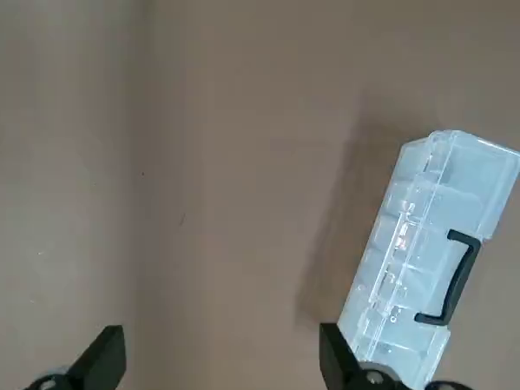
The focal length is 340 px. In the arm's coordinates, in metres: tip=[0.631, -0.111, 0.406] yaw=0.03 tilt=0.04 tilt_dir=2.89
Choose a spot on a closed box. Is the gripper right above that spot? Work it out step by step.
Closed box: pixel (424, 260)
Where the gripper would land: (249, 216)
Offset right in the image: about 0.249 m
Offset up in the image: about -0.053 m
Image right, in the arm's axes = (cos(yaw), sin(yaw)) = (cos(0.03), sin(0.03)) = (1.000, 0.030)
Image up, in the arm's axes = (-sin(yaw), cos(yaw)) = (-0.030, 1.000)
Move = offset right * image right + offset up * image up = 0.249 * (1.000, 0.030) + (-0.053) * (-0.030, 1.000) = (0.251, -0.046) m
New position = tip + move = (0.631, -0.111) + (0.251, -0.046) = (0.882, -0.157) m
Length of the move = sqrt(0.251^2 + (-0.046)^2) = 0.255 m
Lined up (within 0.02 m)? 0.255 >= 0.02, so no
